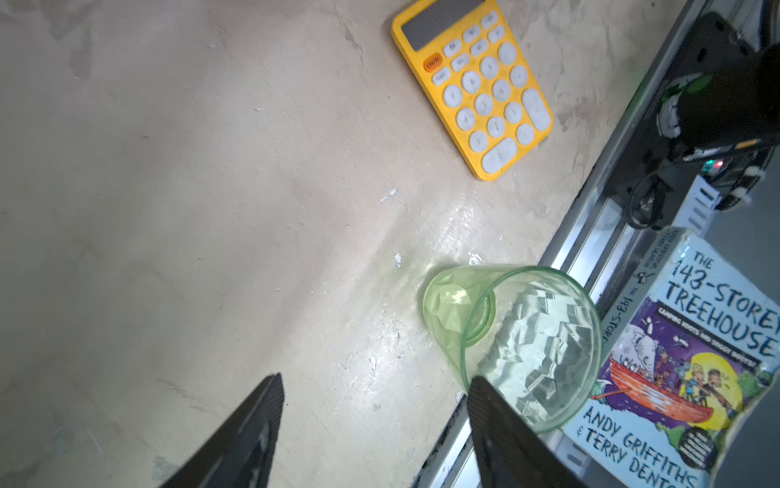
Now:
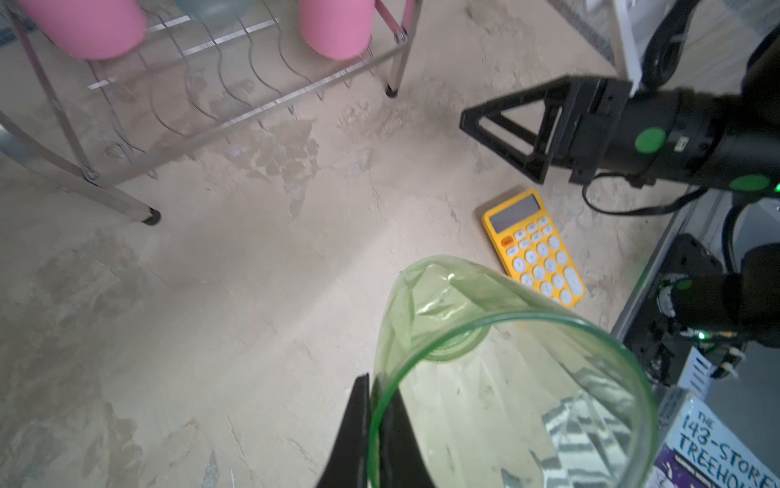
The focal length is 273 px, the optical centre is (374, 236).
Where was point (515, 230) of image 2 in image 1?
[444, 41]
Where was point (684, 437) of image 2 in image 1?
[673, 285]
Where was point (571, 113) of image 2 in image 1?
out of view
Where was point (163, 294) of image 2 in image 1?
out of view
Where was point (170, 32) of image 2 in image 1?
out of view
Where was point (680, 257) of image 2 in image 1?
[698, 50]
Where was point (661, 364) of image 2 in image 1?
[653, 202]
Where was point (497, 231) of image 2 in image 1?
[417, 47]
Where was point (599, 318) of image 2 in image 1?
[574, 158]
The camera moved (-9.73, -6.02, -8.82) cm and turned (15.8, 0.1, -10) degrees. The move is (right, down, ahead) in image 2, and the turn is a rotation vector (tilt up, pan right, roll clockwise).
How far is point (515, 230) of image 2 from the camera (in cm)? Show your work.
In image 1: (444, 41)
Lens distortion: small, but non-square pixels can throw off triangulation
Depth ≈ 32.8 cm
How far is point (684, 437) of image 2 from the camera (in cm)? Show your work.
In image 1: (673, 285)
Lens distortion: small, but non-square pixels can throw off triangulation
Depth ≈ 29.4 cm
